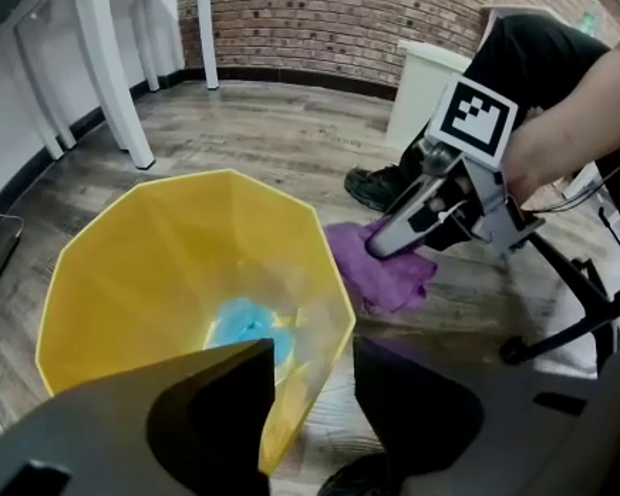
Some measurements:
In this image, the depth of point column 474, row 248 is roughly 20.9 inches.
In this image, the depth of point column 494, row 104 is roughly 4.7 inches.
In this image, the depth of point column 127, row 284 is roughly 5.7 inches.
